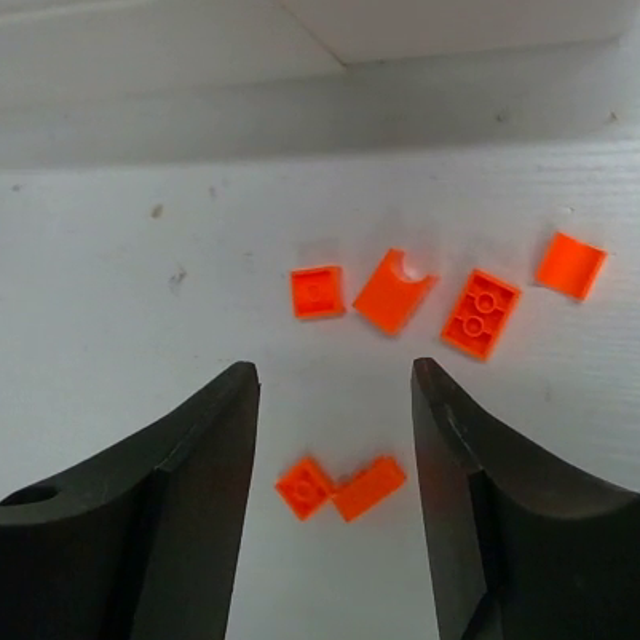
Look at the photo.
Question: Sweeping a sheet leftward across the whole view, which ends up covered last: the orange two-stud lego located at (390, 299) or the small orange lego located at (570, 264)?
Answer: The orange two-stud lego

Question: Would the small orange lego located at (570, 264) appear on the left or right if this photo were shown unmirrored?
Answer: Right

